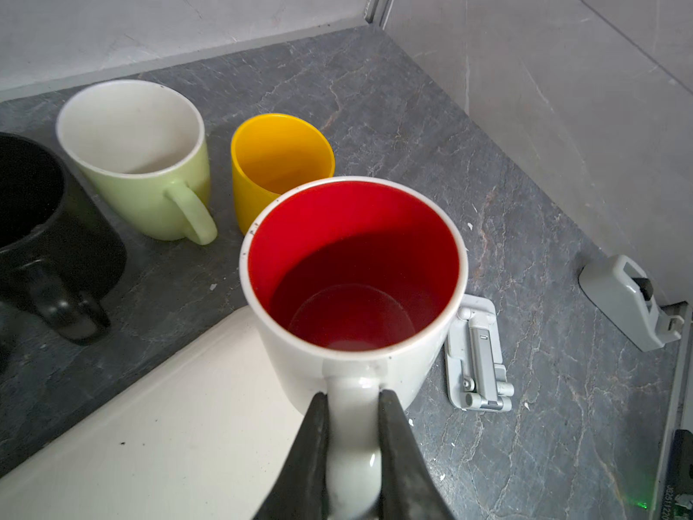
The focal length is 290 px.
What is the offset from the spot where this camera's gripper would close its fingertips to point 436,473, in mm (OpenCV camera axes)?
(77, 128, 165)

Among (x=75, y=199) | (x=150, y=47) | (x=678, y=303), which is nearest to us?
(x=75, y=199)

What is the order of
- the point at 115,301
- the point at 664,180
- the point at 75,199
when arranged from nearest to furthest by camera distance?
the point at 75,199
the point at 115,301
the point at 664,180

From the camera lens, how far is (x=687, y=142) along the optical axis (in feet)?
1.20

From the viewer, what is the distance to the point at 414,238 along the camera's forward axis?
0.444 feet

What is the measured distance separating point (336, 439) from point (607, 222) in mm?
608

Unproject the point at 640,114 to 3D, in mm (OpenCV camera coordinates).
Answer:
(412, -190, 384)

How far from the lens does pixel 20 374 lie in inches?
8.48

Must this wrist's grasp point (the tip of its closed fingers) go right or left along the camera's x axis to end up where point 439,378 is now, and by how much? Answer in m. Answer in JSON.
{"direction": "right", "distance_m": 0.092}

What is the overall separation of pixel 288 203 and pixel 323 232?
0.03 metres

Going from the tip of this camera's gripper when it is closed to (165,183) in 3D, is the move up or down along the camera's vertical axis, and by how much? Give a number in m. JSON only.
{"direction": "up", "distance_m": 0.095}

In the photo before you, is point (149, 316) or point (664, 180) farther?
point (664, 180)

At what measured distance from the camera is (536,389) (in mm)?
321

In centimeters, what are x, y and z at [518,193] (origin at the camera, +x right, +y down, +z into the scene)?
(27.3, -9.9, 44.9)

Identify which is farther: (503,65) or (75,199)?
(503,65)

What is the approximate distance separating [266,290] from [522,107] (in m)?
0.56

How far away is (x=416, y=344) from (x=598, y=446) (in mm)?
378

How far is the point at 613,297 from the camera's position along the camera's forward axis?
375mm

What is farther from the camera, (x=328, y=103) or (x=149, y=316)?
(x=328, y=103)

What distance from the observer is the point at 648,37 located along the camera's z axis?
1.126 ft

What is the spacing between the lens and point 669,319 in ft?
1.22

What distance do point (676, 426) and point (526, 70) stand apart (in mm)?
504

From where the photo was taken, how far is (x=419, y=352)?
0.09 metres

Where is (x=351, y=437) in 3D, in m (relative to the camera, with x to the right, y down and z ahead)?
(0.001, 0.043, 0.077)

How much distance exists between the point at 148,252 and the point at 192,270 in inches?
1.58

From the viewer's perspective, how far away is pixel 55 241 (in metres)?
0.18

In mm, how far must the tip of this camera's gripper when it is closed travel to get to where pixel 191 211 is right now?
167
